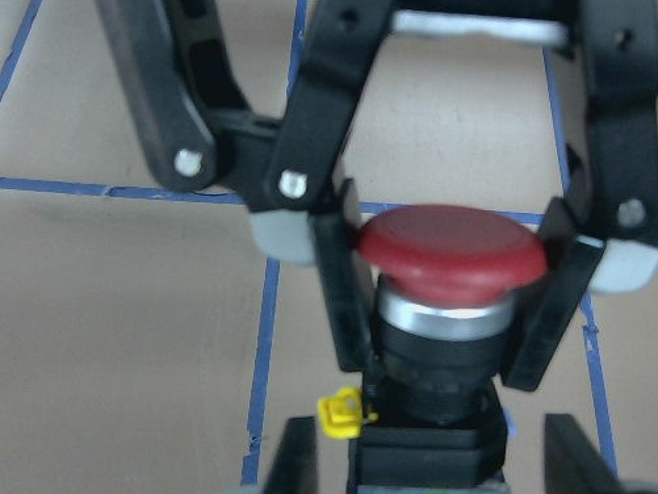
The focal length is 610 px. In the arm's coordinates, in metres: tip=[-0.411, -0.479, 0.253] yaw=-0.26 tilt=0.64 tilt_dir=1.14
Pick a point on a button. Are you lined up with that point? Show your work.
Button: at (449, 256)
Spot straight below the gripper: (427, 446)
Offset right in the image ~ -0.006 m (measured in the arm's xy plane; from this camera angle, the point appears right of the landing spot)
Offset up in the image ~ 0.022 m
Image right, in the arm's axes = (cos(yaw), sin(yaw)) = (cos(-0.26), sin(-0.26)) = (0.966, -0.257)
Image up, in the arm's axes = (-sin(yaw), cos(yaw)) = (0.257, 0.966)
Move = offset right * image right + offset up * image up = -0.006 * (0.966, -0.257) + 0.022 * (0.257, 0.966) = (0.000, 0.023) m
Goal = tip + move = (-0.411, -0.479) + (0.000, 0.023) = (-0.411, -0.456) m
Distance to move = sqrt(0.000**2 + 0.023**2) = 0.023 m
Lined up (within 0.02 m)? 0.023 >= 0.02, so no
